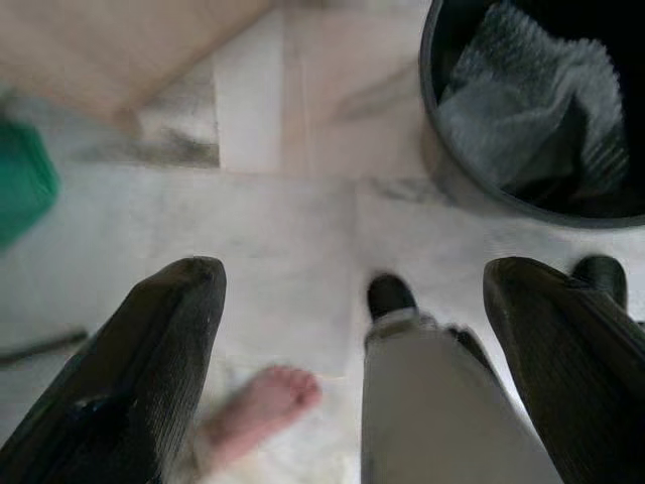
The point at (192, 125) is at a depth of 0.680 meters.
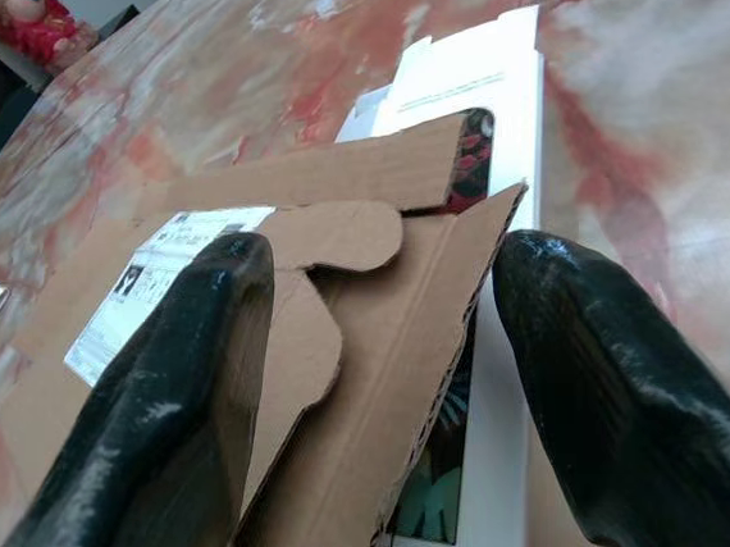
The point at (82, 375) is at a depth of 0.208 meters.
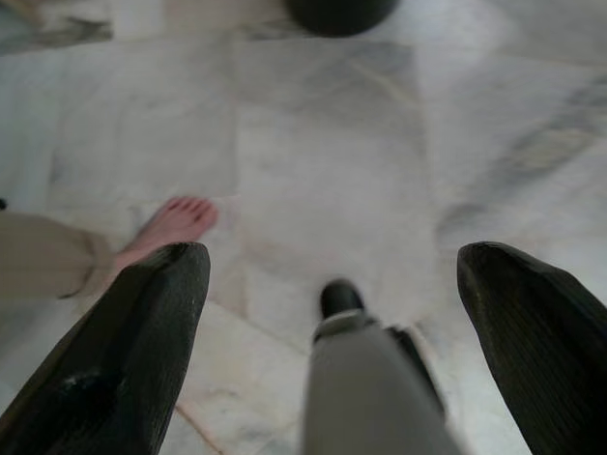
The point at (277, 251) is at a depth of 0.659 meters.
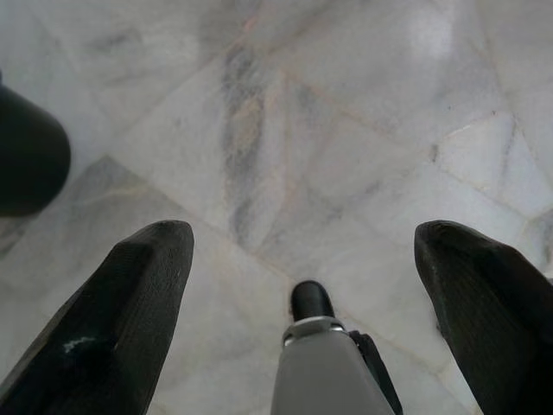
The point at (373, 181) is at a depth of 0.637 meters.
